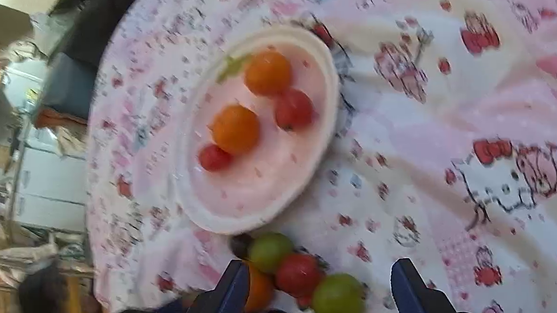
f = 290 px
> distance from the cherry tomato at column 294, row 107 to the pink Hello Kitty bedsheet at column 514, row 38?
The real-world distance between the cherry tomato at column 294, row 107 and the pink Hello Kitty bedsheet at column 514, row 38 is approximately 17.0 centimetres.
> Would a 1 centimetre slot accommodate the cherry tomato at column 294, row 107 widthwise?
No.
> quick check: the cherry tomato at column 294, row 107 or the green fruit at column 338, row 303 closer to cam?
In the comparison between the cherry tomato at column 294, row 107 and the green fruit at column 338, row 303, the closer to the camera is the green fruit.
